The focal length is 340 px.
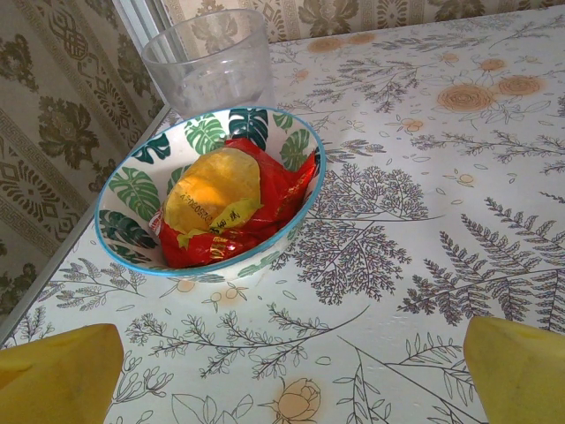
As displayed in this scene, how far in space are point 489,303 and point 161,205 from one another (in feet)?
0.61

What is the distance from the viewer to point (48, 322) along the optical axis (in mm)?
204

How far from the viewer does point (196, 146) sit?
8.83 inches

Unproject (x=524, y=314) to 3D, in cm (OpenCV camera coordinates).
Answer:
(10.8, 4.6, 15.3)

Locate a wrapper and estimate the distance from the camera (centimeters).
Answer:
[231, 205], 17.9 centimeters

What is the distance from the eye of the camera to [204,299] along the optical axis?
0.19 meters

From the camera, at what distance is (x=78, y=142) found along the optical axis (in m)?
0.35

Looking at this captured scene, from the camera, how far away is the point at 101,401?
86mm

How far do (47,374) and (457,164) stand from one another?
0.23 meters

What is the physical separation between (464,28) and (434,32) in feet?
0.09

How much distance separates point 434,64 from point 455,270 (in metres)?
0.22

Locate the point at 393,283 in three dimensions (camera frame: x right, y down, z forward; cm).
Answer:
(5.6, 3.6, 17.7)

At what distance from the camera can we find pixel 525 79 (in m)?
0.27

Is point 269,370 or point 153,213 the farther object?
point 153,213

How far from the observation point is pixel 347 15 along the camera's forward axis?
0.39m

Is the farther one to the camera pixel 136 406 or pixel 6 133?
pixel 6 133

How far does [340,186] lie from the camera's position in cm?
23.1

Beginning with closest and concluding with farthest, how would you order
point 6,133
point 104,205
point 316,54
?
point 104,205 < point 6,133 < point 316,54
